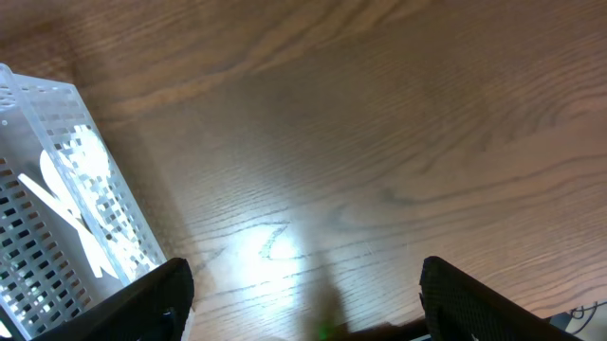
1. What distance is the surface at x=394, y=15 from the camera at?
330 millimetres
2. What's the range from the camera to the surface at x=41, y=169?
347 millimetres
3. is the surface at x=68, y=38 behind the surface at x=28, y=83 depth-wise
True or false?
true
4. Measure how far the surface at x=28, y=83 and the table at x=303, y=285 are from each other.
357 millimetres
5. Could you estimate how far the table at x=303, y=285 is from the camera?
401 millimetres
